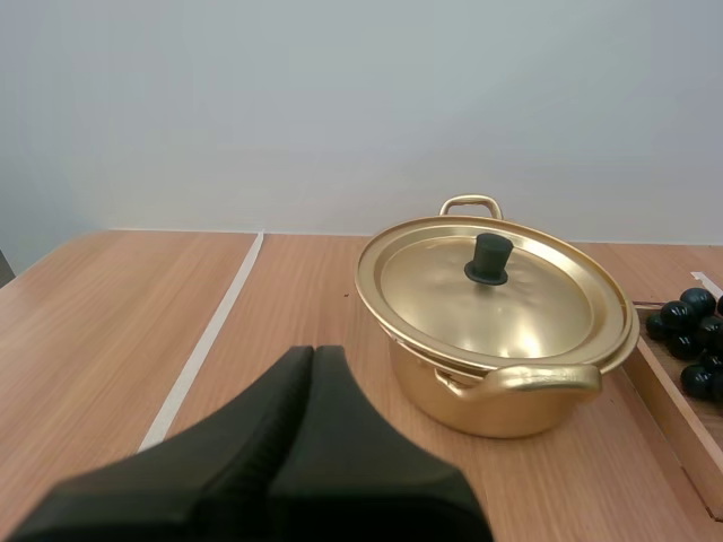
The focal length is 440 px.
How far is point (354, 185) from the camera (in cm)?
46.6
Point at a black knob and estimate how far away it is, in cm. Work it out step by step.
Position in the image: (493, 248)
Endpoints: (484, 284), (492, 234)
Apparent span = √((492 − 484)² + (284 − 234)²) = 51 px
Physical span ≈ 3.2 cm
Depth = focal length × physical span ÷ apparent span = 440 × 3.2 ÷ 51 = 27.6 cm
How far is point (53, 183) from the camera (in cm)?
48.0
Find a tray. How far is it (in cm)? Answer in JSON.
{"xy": [691, 422], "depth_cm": 24.8}
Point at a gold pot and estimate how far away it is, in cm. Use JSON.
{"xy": [505, 324], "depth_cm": 24.6}
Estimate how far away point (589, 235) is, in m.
0.484
